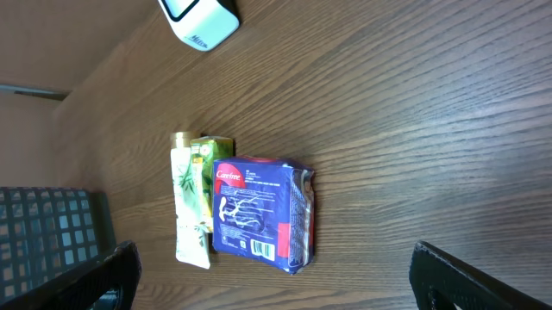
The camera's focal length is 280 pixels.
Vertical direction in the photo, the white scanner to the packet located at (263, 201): down.
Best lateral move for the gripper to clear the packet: right.
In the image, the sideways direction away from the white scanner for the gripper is right.
